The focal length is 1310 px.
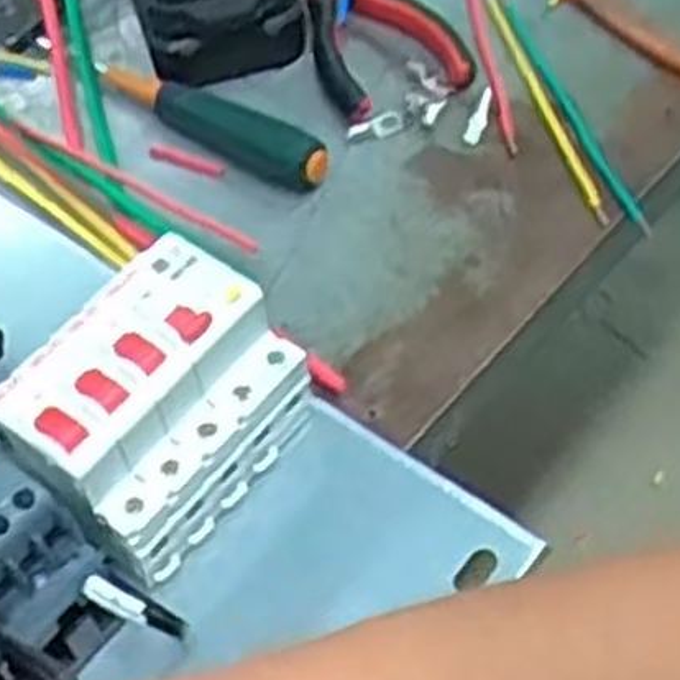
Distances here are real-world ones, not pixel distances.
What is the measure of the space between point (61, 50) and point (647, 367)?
788 millimetres

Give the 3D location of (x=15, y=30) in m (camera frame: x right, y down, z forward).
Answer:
(-0.152, -0.145, 0.630)

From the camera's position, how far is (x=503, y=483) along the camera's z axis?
115.4 cm

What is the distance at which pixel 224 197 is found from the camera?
0.581 meters

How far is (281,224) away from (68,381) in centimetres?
16.6

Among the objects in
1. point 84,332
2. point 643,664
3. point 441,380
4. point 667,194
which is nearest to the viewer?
point 643,664

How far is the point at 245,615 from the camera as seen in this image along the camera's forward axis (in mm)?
464

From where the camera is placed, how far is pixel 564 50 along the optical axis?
2.035 feet

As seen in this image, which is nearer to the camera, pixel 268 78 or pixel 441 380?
pixel 441 380

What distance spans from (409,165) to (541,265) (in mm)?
80

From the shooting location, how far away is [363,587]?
46.1 cm

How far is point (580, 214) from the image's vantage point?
1.850 feet

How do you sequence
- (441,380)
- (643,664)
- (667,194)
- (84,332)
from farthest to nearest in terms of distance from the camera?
1. (667,194)
2. (441,380)
3. (84,332)
4. (643,664)

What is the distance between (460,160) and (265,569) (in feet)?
0.700

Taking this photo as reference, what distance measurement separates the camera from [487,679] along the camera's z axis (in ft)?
0.858

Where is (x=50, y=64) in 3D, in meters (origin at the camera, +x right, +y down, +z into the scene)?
(-0.134, -0.127, 0.623)

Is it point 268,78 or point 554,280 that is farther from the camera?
point 268,78

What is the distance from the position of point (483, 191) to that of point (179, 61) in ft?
0.499

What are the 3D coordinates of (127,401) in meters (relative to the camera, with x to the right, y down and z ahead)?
(-0.068, 0.020, 0.423)

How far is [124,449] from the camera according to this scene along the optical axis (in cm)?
42.5

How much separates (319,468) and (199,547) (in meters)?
0.053

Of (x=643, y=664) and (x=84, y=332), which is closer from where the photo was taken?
(x=643, y=664)

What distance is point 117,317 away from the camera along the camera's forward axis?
0.442m
